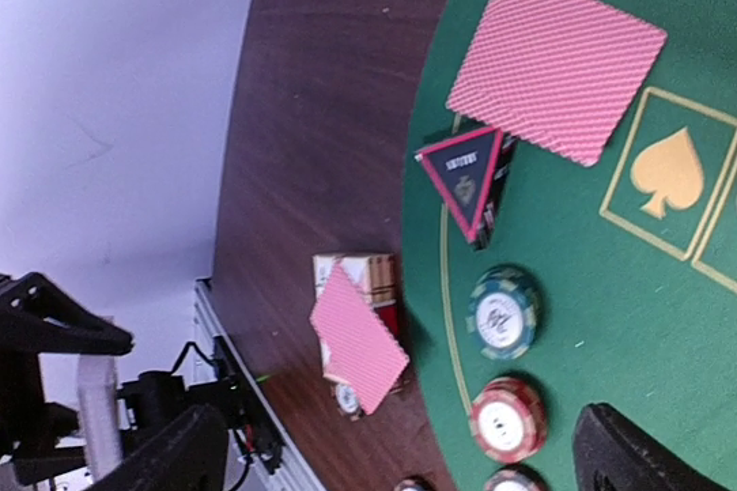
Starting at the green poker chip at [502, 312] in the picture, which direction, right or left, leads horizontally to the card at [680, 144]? Right.
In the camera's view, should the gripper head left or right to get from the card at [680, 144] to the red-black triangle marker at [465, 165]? Left.
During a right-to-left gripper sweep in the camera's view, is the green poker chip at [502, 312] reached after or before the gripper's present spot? Before.
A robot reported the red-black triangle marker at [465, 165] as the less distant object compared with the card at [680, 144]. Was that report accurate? No.
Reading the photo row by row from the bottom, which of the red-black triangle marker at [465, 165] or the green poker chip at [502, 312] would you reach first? The green poker chip.
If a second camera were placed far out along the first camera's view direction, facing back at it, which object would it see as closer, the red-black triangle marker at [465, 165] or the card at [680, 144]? The red-black triangle marker.
